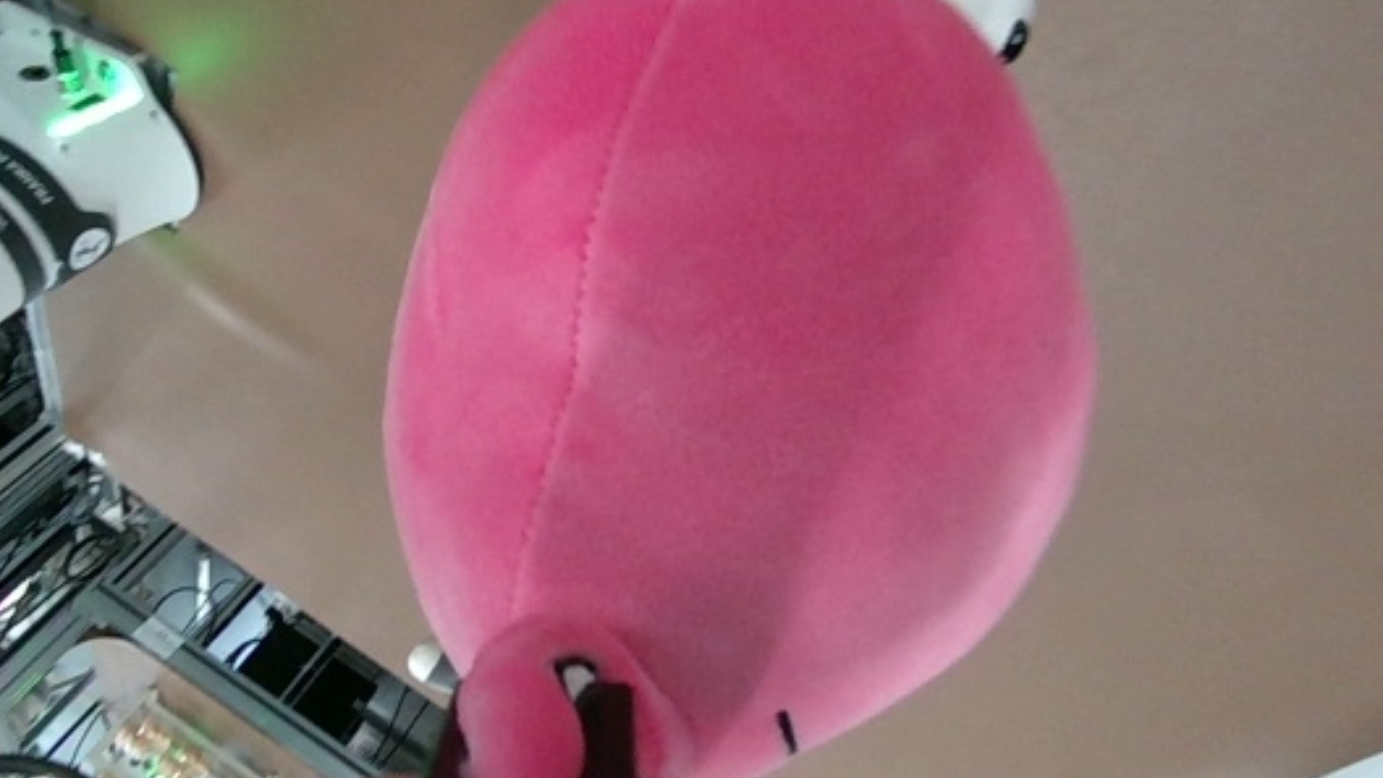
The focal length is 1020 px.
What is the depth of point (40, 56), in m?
0.790
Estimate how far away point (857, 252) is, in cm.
17.0
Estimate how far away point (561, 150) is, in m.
0.174
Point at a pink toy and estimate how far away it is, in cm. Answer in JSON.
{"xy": [739, 378], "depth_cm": 16.4}
